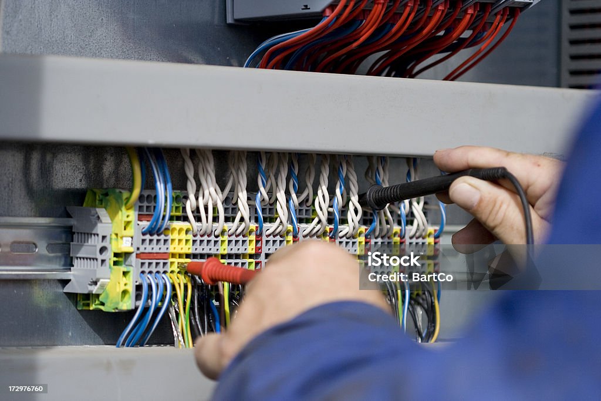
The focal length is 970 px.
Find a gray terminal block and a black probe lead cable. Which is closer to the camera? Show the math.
Gray terminal block: pixel (90, 250), depth ≈ 58.8 cm
Black probe lead cable: pixel (443, 185), depth ≈ 52.3 cm
Depths: 52.3 < 58.8
Closer: black probe lead cable
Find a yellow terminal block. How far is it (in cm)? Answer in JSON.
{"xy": [118, 252], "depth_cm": 58.5}
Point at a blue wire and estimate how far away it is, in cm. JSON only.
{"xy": [158, 196], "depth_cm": 59.0}
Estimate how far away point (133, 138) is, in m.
0.538
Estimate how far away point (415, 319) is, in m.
0.679
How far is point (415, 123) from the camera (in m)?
0.592
